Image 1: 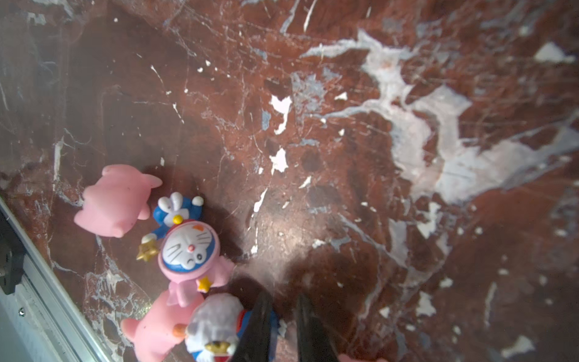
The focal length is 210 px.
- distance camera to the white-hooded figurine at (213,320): 0.10m
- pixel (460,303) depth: 0.08m
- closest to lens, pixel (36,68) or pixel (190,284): pixel (190,284)
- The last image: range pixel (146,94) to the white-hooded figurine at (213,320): 0.13m
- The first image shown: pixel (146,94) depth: 0.13m
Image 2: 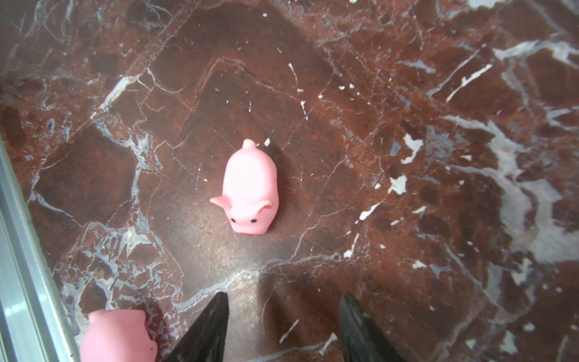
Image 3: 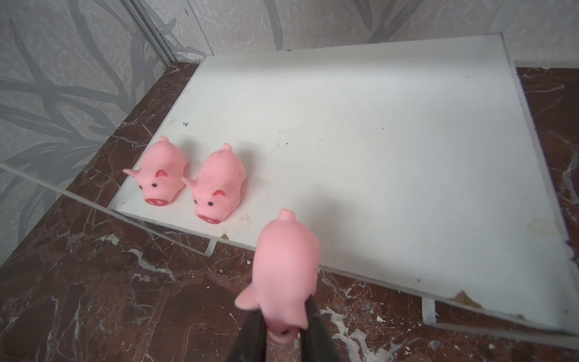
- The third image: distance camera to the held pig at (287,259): 0.08m
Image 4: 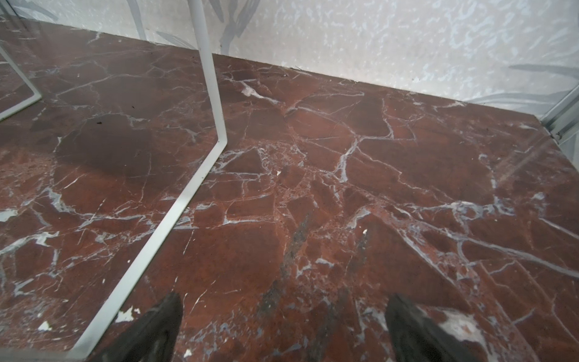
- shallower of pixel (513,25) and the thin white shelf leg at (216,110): the thin white shelf leg at (216,110)
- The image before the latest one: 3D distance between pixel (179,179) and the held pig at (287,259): 0.12m
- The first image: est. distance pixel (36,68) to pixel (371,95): 0.29m
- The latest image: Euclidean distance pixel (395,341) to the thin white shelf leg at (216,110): 0.22m
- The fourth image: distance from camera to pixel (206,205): 0.20m
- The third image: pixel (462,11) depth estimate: 0.36m
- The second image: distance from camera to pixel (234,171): 0.11m
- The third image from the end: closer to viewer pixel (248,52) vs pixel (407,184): pixel (407,184)
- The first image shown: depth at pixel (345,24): 0.09m
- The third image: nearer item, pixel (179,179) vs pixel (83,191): pixel (179,179)
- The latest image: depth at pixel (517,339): 0.15m
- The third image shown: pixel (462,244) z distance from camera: 0.11m
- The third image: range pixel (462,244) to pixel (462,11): 0.43m
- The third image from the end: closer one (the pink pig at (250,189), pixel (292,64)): the pink pig at (250,189)
